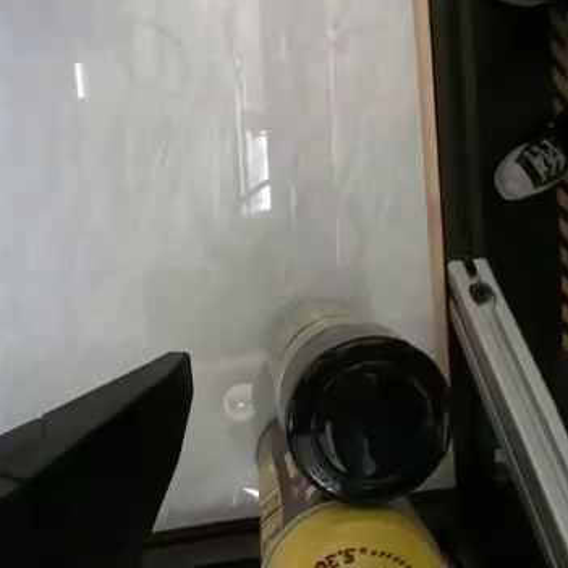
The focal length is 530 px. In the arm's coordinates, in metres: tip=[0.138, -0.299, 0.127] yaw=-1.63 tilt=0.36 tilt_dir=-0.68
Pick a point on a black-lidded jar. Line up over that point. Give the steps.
Black-lidded jar: pixel (361, 389)
Where the gripper would land: (347, 351)
Offset right in the image ≈ 0.003 m
Offset up in the image ≈ -0.010 m
Image right, in the arm's axes = (cos(yaw), sin(yaw)) = (cos(-1.63), sin(-1.63)) = (-0.059, -0.998)
Image up, in the arm's axes = (-sin(yaw), cos(yaw)) = (0.998, -0.059)
Move = offset right × image right + offset up × image up = 0.003 × (-0.059, -0.998) + (-0.010) × (0.998, -0.059) = (-0.010, -0.002) m
Goal = tip + move = (0.138, -0.299) + (-0.010, -0.002) = (0.128, -0.301) m
Distance to move = √((-0.010)² + (-0.002)²) = 0.010 m
Lined up already (within 0.02 m)? 0.010 < 0.02, so yes
